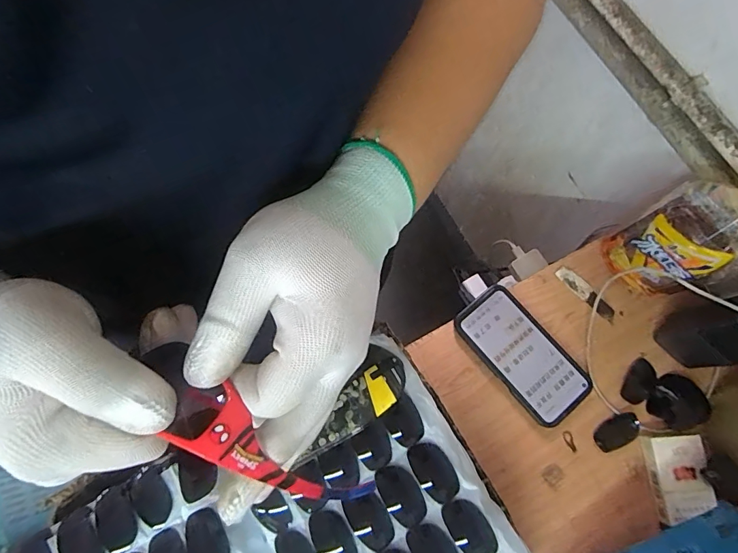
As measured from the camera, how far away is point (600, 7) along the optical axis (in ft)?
1.563

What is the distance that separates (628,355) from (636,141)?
269 millimetres

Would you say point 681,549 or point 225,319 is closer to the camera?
point 225,319

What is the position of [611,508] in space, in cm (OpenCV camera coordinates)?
(26.9, 25.7, 47.4)

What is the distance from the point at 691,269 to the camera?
0.428 meters

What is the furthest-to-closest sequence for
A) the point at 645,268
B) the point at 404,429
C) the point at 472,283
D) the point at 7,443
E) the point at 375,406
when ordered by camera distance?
the point at 472,283
the point at 645,268
the point at 404,429
the point at 375,406
the point at 7,443

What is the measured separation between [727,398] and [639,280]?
16.2cm

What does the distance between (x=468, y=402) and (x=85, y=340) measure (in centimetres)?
42.8

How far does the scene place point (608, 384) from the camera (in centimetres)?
51.4

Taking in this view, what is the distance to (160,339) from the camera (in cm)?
21.6

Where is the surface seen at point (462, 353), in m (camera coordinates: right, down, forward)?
(0.114, 0.093, 0.519)

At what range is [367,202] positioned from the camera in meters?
0.214

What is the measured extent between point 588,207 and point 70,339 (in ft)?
2.447

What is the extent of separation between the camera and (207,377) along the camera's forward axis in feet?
0.601

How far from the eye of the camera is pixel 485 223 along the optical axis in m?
1.074

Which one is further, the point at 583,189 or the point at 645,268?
the point at 583,189

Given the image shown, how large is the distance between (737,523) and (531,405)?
0.641 feet

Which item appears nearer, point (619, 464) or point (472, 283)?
point (619, 464)

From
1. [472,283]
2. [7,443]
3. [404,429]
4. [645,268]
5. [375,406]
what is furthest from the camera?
[472,283]

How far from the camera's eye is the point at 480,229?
111.0cm

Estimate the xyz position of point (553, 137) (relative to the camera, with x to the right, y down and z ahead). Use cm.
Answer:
(29.7, -22.4, 69.1)

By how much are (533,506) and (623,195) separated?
428 mm

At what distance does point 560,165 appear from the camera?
705 mm
